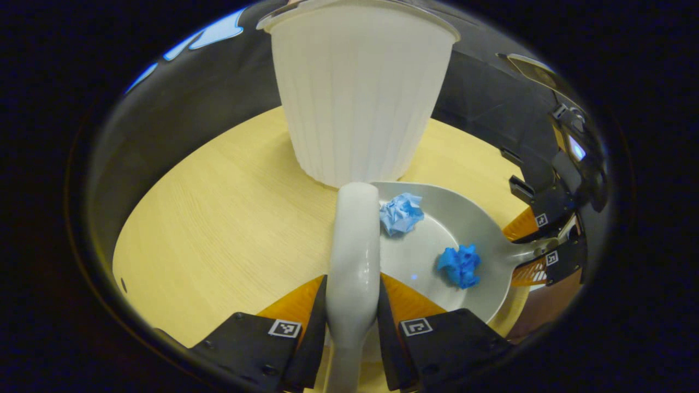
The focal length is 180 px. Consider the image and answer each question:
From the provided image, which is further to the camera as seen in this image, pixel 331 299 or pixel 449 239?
pixel 449 239

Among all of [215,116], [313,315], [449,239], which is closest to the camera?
[313,315]

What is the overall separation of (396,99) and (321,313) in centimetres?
20.0

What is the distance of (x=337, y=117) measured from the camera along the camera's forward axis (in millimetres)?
153

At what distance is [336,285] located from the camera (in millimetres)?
108

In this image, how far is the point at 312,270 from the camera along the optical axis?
7.32 inches

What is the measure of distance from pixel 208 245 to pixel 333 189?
225 mm

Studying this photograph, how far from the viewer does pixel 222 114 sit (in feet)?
1.004

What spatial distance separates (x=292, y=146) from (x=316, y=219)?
20.0 cm

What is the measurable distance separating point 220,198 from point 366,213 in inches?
10.07

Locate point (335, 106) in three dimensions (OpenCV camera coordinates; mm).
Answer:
(-13, -97, 141)

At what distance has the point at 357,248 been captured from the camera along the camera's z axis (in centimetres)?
12.2

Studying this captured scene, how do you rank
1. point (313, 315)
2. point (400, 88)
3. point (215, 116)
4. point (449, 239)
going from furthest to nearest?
point (215, 116) → point (449, 239) → point (400, 88) → point (313, 315)

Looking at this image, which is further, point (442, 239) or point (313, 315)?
point (442, 239)

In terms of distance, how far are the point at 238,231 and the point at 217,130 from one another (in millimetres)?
334

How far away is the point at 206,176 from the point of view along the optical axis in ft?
0.877

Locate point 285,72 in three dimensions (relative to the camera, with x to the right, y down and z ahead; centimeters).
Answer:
(-6.5, -14.4, 12.1)

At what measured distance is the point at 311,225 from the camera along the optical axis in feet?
0.740

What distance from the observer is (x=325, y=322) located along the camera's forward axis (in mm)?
86

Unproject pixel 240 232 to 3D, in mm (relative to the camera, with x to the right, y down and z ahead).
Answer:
(-156, 56, 206)

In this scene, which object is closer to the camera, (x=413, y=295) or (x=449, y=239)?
(x=413, y=295)

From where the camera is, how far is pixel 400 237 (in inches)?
8.05

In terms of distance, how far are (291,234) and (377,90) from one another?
21.0 centimetres
